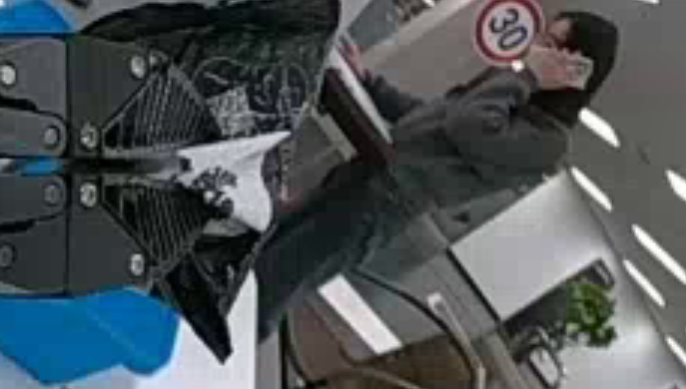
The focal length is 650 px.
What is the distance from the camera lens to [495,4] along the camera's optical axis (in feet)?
11.835

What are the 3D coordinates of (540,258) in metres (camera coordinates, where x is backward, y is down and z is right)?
(-8.842, 0.896, 2.757)

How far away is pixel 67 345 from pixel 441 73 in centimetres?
615.6

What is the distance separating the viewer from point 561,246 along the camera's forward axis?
880.7 cm

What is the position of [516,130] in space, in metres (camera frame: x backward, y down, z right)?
(-1.535, -0.156, 0.422)

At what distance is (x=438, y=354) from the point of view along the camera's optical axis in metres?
1.945

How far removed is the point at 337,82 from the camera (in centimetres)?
135.6

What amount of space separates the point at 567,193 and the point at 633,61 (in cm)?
410.8

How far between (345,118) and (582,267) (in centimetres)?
833.3

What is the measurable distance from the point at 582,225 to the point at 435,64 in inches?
151.63

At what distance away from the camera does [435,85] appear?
6.338 m

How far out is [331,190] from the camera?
1.541 metres

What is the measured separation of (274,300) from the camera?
161.4 centimetres

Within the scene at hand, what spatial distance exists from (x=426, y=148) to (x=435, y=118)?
0.281 feet

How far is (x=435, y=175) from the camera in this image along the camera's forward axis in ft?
5.296

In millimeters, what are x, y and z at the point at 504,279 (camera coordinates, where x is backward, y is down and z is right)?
(-8890, 1182, 2255)

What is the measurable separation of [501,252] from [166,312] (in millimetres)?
8656

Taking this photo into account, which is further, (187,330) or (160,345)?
(187,330)

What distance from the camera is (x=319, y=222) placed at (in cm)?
155.0
